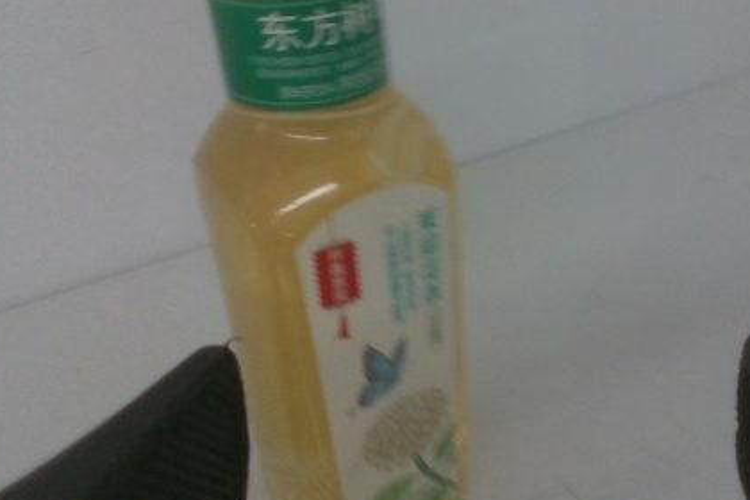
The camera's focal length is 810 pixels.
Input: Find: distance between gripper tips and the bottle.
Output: ~81 mm
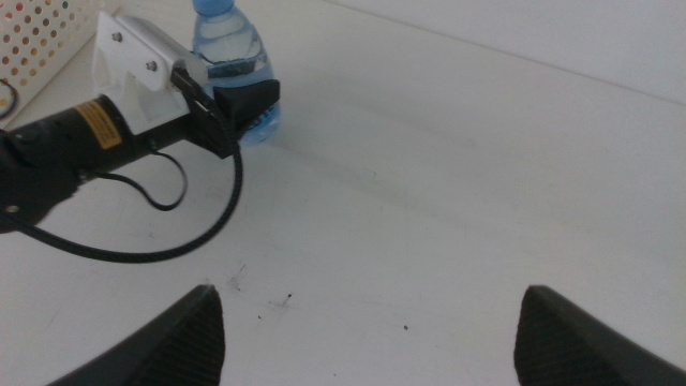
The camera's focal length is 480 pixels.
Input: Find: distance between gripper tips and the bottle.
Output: ~335 mm
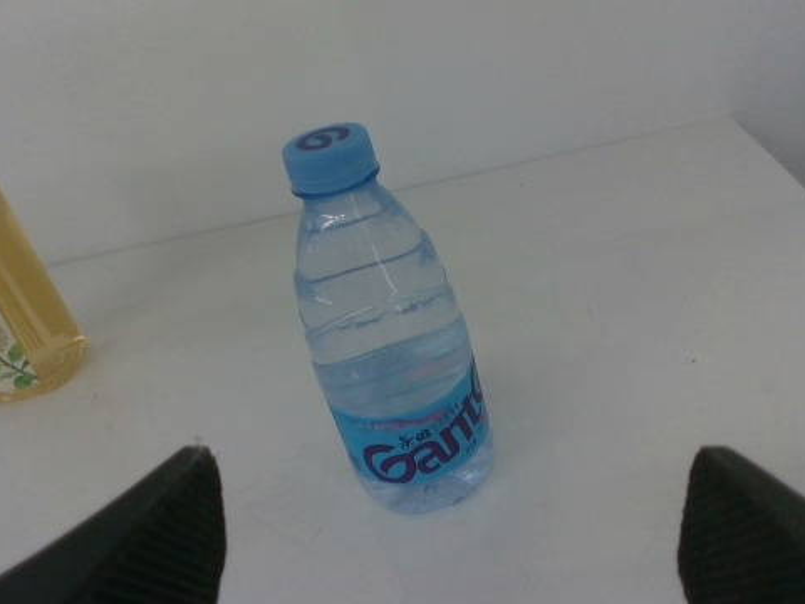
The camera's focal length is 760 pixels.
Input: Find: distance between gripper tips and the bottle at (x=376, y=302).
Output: ~163 mm
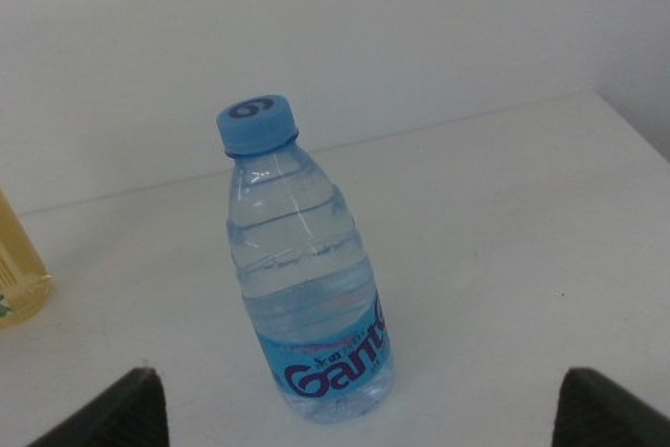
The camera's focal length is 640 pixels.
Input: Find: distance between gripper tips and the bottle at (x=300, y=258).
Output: ~165 mm
